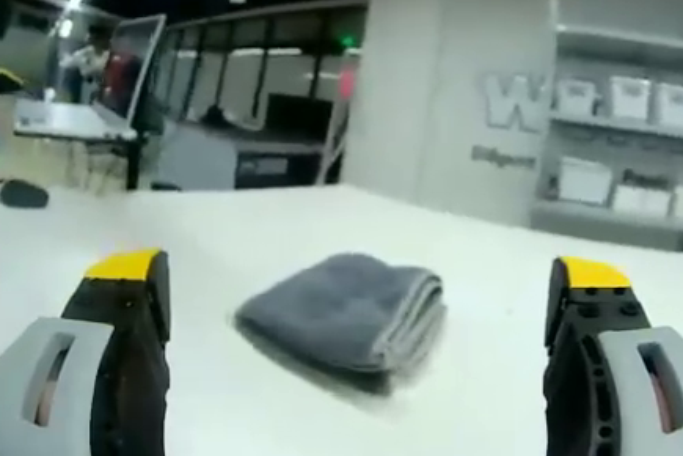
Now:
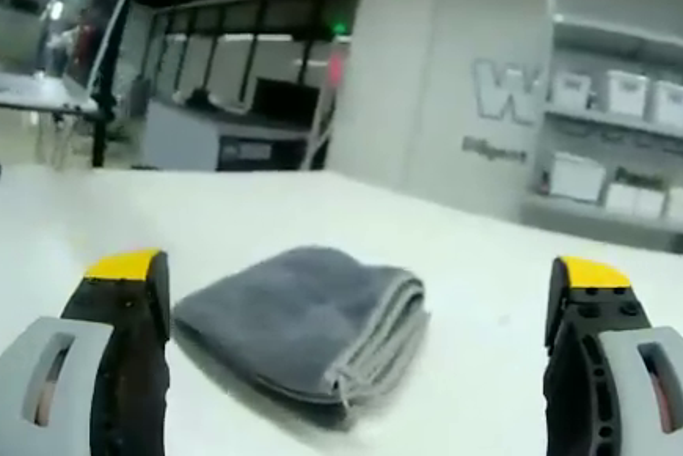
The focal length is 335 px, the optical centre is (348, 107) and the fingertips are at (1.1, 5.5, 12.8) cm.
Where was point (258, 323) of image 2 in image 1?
[311, 314]
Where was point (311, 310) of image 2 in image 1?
[352, 303]
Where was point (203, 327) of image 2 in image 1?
[265, 320]
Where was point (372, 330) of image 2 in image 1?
[403, 316]
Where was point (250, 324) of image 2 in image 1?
[305, 315]
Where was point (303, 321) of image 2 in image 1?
[347, 311]
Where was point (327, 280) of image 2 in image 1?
[362, 279]
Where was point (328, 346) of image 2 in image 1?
[369, 329]
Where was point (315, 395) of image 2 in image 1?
[363, 365]
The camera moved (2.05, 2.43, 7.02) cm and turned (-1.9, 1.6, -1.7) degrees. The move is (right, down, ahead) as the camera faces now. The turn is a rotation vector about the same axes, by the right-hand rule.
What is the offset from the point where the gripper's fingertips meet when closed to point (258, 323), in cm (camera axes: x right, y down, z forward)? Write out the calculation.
In image 1: (311, 314)
Lens distortion: too large to triangulate
Depth by eye ≈ 19.9 cm
Right of the camera ≈ -6.5 cm
Down from the camera ≈ 15.5 cm
Offset = (right, down, depth) - fingertips = (-6.5, 15.5, 19.9) - (1.1, 5.5, 12.8) = (-7.6, 10.0, 7.1) cm
If I closed now, would that point be between the fingertips? no
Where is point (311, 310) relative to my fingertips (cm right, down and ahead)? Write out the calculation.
In image 1: (352, 303)
Lens distortion: too large to triangulate
Depth by eye ≈ 23.5 cm
Right of the camera ≈ -3.0 cm
Down from the camera ≈ 16.4 cm
Offset = (right, down, depth) - fingertips = (-3.0, 16.4, 23.5) - (1.1, 5.5, 12.8) = (-4.1, 10.9, 10.7) cm
If I closed now, would that point be between the fingertips? no
